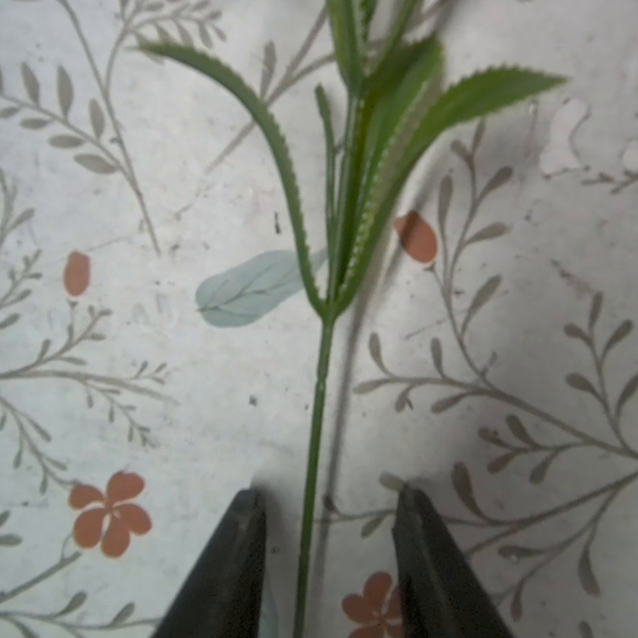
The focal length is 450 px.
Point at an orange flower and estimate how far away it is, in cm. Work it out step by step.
Location: (114, 517)
Endpoints: (75, 522), (144, 510)
Apparent size = sqrt((144 - 75)**2 + (522 - 510)**2) = 70 px
True size ~ 1.6 cm
Depth = focal length * true size / apparent size = 450 * 1.6 / 70 = 10.3 cm
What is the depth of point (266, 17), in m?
0.088
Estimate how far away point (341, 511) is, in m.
0.098
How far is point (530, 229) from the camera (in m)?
0.092
